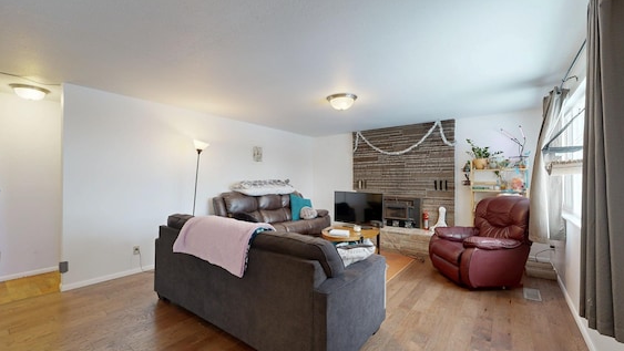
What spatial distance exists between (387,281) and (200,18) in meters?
3.17

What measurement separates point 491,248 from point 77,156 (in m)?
4.64

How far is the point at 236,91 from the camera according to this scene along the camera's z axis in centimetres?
319

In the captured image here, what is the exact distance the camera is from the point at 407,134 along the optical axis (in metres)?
5.19

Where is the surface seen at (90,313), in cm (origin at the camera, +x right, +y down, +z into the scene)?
(-201, 125, 239)

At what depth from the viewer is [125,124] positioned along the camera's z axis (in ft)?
11.1

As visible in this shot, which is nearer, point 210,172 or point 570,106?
point 570,106

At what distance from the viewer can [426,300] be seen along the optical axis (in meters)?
2.80

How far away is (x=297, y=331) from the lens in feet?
5.35

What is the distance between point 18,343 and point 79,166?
1773 millimetres

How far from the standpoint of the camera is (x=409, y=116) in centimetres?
454

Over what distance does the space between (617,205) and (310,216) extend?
13.4ft

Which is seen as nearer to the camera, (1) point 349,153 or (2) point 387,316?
(2) point 387,316

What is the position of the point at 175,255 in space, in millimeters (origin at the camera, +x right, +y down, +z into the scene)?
(-1236, 721, 2428)

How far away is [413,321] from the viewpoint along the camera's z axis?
94.2 inches

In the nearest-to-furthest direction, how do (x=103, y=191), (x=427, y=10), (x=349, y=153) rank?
(x=427, y=10)
(x=103, y=191)
(x=349, y=153)

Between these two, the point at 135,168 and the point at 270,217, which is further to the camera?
the point at 270,217

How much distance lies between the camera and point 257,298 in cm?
183

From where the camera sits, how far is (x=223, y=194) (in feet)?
14.5

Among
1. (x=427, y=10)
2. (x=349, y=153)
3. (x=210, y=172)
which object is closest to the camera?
(x=427, y=10)

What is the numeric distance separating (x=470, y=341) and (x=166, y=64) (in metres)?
3.39

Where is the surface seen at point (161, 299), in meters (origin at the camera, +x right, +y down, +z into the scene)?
(-1.52, 1.24, 2.68)

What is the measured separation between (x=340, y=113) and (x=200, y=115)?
218cm
